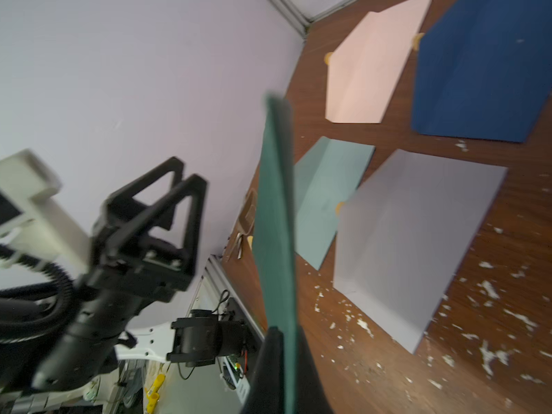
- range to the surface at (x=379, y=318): 32 centimetres
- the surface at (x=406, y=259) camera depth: 33 centimetres
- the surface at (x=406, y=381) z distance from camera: 28 centimetres
